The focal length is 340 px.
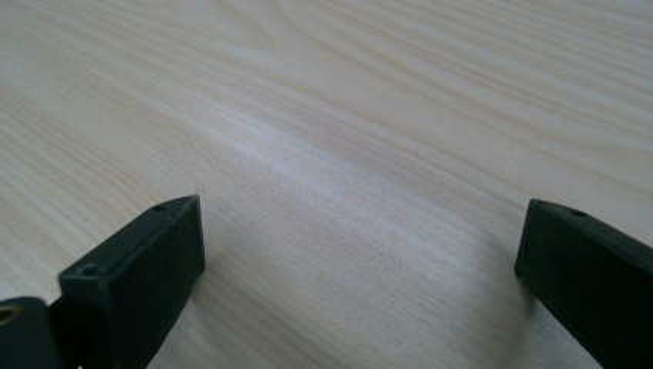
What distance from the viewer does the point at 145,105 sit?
0.126 m

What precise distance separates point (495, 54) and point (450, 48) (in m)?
0.018

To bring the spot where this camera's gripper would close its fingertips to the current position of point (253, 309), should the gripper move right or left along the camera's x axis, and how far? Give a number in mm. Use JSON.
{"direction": "left", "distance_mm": 29}

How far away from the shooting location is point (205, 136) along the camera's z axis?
0.393 feet

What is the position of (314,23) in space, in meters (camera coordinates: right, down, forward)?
(-0.005, -0.071, 0.148)

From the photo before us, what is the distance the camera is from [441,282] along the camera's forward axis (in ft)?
0.317

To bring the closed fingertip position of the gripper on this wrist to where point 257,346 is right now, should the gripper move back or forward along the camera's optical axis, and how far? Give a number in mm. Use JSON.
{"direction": "back", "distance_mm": 24}

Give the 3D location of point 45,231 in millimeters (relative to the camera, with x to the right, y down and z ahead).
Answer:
(-87, 15, 103)

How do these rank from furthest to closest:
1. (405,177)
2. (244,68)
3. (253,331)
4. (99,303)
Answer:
(244,68)
(405,177)
(253,331)
(99,303)

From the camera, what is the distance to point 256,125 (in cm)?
12.2

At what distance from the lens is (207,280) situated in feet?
0.317

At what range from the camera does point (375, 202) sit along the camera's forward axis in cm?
10.8

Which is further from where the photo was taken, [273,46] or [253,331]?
[273,46]

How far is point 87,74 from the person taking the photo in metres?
0.133

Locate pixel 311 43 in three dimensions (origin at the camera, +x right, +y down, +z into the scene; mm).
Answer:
(-6, -60, 142)

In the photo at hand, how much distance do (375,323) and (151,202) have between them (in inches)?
3.09

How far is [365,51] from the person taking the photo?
140 millimetres

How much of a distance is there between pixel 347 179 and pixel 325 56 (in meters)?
0.058

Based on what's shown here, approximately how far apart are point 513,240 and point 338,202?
5.5cm

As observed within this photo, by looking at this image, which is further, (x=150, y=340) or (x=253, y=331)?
(x=253, y=331)

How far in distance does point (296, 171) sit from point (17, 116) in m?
0.107

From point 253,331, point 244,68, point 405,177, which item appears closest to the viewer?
point 253,331

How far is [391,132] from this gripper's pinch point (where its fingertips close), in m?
0.030

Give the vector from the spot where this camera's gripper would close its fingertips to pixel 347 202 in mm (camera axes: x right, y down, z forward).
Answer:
(-2, -1, -4)

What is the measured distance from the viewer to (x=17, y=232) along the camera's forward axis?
10.3 cm

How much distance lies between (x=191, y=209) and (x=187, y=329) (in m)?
0.037

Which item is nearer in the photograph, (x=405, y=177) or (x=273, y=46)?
(x=405, y=177)
